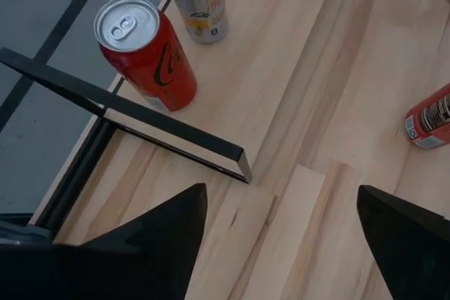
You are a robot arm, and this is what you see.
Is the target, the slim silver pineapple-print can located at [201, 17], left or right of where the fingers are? left
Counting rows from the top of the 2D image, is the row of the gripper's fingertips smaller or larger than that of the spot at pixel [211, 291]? smaller
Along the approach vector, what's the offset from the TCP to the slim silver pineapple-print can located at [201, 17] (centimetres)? 24.3 centimetres
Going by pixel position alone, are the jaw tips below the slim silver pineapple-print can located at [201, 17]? yes
